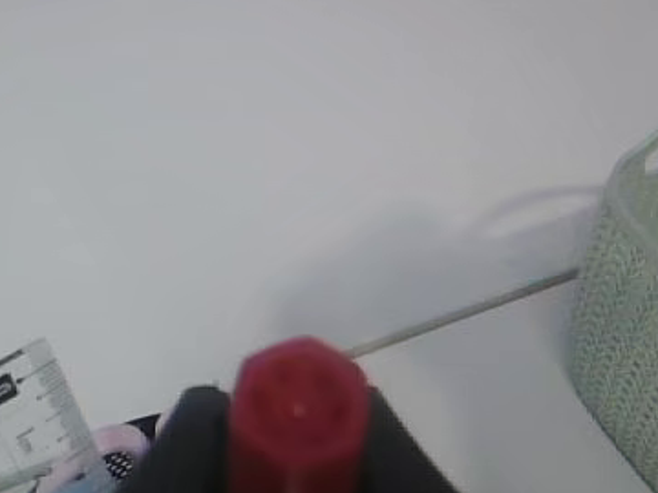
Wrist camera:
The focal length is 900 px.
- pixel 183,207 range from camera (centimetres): 40.5
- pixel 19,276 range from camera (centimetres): 36.1
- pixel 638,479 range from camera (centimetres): 33.9
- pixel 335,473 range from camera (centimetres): 8.5
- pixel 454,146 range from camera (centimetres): 46.9
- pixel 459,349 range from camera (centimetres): 36.9
